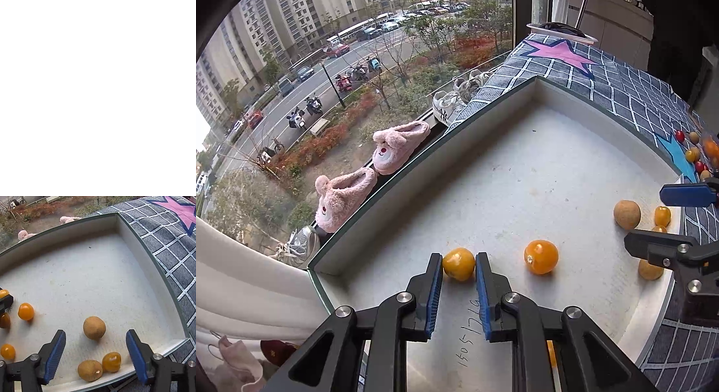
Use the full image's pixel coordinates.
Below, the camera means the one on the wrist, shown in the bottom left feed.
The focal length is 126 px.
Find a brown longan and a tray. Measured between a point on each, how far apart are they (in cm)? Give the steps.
Brown longan: at (94, 327), depth ≈ 12.6 cm
Tray: at (158, 267), depth ≈ 13.8 cm
Offset across the image ≈ 10.4 cm
Depth offset = 13.8 - 12.6 = 1.2 cm
Straight-line distance = √(offset across the image² + depth offset²) = √(10.4² + 1.2²) = 10.5 cm
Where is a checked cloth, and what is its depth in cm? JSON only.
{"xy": [190, 259], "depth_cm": 18.0}
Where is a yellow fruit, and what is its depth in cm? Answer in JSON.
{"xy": [111, 362], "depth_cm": 12.0}
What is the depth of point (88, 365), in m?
0.118
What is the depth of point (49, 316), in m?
0.152
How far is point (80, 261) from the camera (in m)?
0.175
